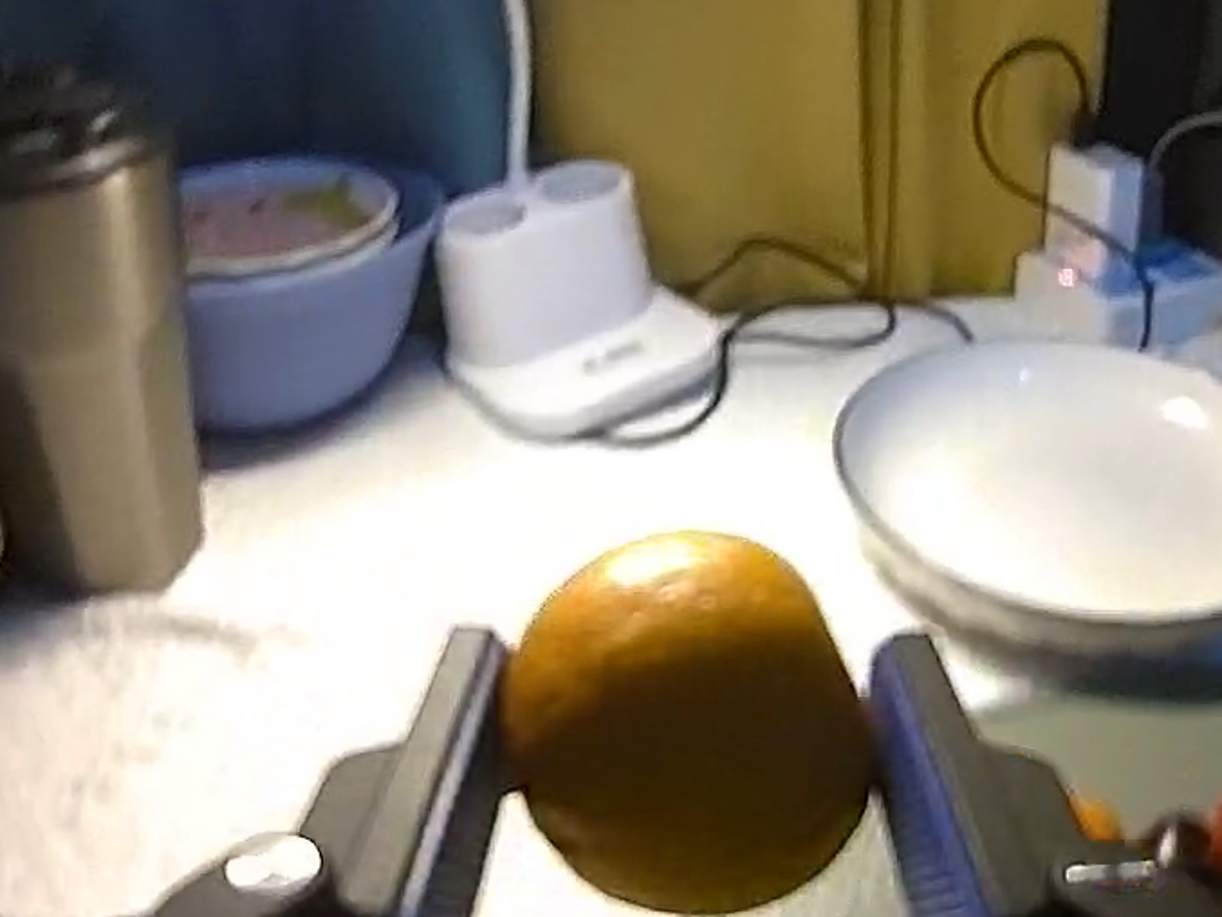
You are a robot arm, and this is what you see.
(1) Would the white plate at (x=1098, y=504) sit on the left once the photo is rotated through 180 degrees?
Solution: yes
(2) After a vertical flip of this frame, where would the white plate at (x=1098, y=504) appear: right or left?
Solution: right
